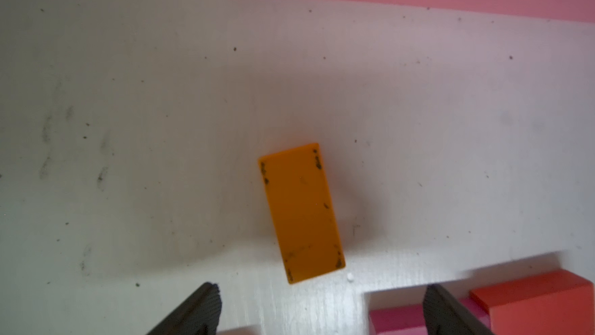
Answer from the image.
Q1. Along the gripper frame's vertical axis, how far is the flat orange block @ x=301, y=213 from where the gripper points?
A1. Up 2.4 cm.

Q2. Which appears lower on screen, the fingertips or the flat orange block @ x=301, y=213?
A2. The fingertips.

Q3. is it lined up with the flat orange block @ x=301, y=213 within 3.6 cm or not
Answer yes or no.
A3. Yes

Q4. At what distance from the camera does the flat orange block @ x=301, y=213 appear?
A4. Roughly 10.3 cm.

